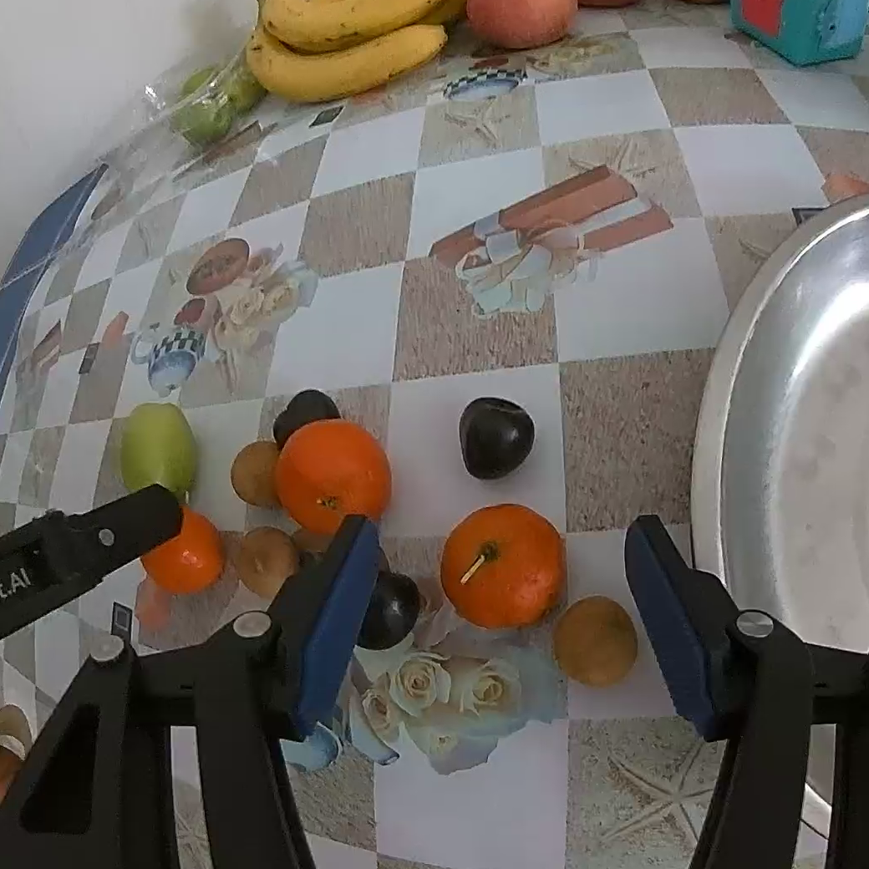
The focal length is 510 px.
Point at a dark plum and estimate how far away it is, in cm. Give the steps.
Location: (496, 439)
Edge pixels: (496, 397), (496, 480)
Size in pixels = 480 - 397 = 83 px
Real size: about 2.6 cm
Distance from the camera = focal length * real size / size in pixels = 510 * 2.6 / 83 = 16.0 cm
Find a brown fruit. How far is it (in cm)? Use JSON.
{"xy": [594, 641], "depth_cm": 12.7}
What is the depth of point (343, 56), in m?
0.287
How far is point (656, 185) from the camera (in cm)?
20.6
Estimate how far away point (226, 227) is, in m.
0.283
